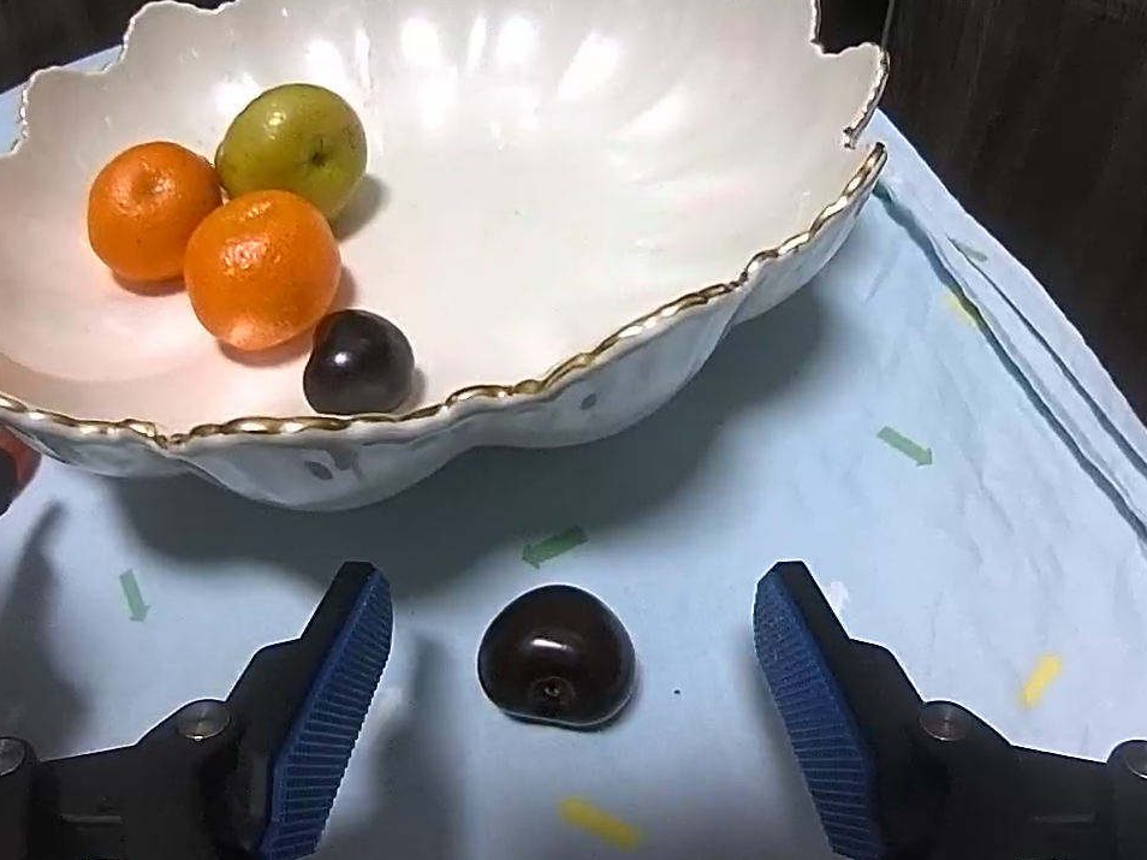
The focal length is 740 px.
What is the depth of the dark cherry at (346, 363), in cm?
17.5
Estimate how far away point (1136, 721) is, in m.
0.112
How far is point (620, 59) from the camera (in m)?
0.261
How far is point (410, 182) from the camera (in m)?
0.249
